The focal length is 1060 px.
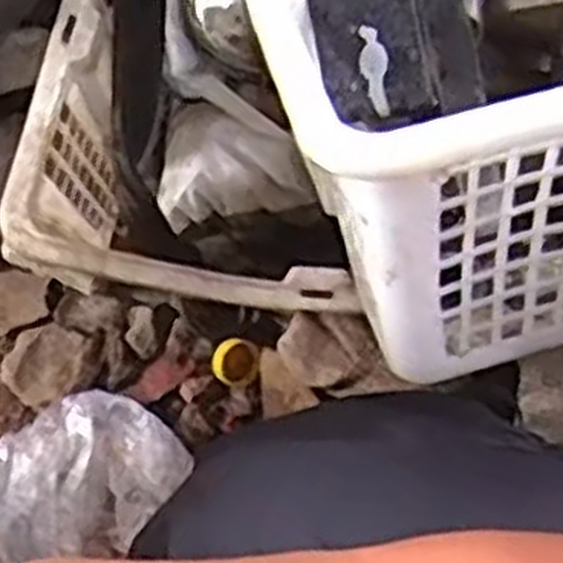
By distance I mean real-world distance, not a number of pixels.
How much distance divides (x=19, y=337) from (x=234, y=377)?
0.143 meters

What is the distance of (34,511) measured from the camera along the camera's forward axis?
65.4 cm

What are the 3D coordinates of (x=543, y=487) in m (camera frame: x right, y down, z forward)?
(0.115, 0.090, 0.467)

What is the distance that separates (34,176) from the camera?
0.521 meters

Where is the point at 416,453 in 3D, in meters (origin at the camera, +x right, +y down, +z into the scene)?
(0.060, 0.076, 0.475)

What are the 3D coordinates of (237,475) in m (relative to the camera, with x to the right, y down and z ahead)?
(-0.018, 0.082, 0.457)

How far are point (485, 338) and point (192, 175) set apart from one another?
0.250 m

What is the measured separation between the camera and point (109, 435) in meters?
0.681

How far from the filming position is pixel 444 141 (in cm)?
33.1

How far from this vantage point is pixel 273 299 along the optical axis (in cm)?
50.9

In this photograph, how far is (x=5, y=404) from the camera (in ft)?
2.283

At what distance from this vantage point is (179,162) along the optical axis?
25.70 inches

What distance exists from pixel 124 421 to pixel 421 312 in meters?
0.312

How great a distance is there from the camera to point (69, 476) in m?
0.665

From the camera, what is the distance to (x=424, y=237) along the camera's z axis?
381 millimetres
